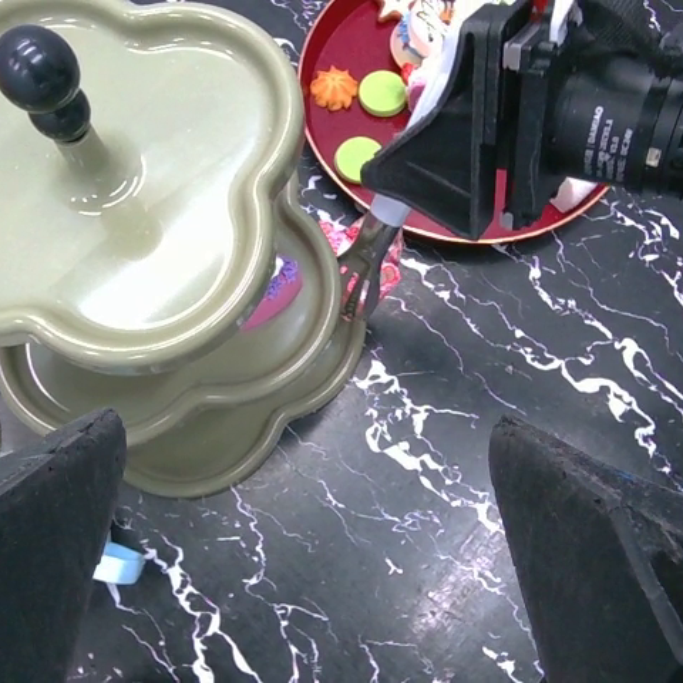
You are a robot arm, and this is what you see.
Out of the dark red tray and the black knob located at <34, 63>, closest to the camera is the black knob.
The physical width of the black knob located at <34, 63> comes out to 2.7 centimeters.
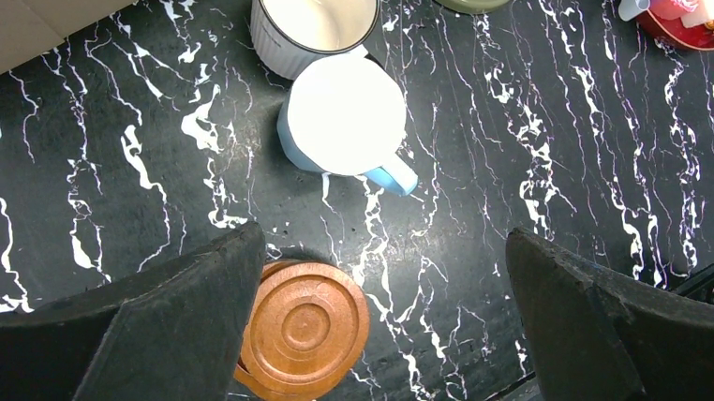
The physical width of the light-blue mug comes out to 8.3 centimeters.
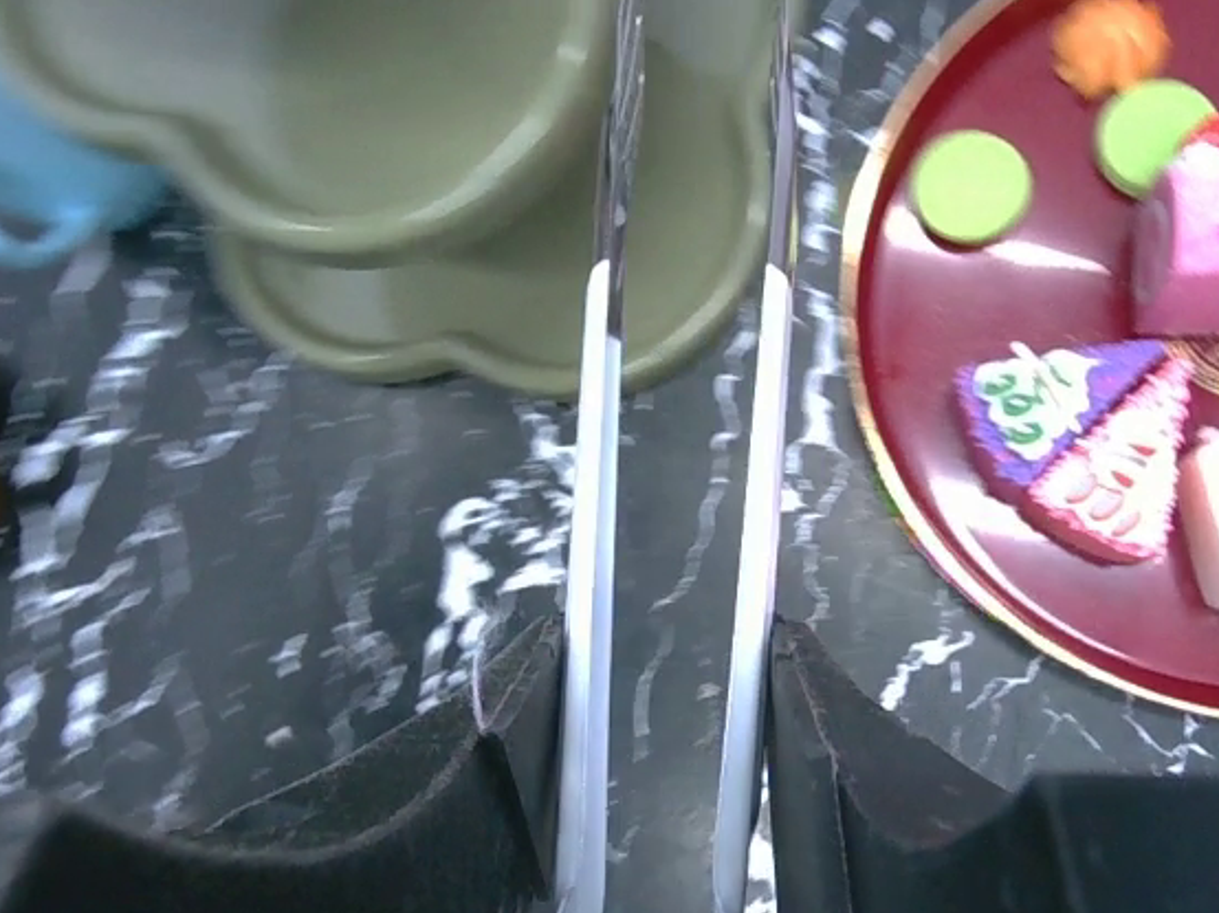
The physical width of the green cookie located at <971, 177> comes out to 4.6 centimeters.
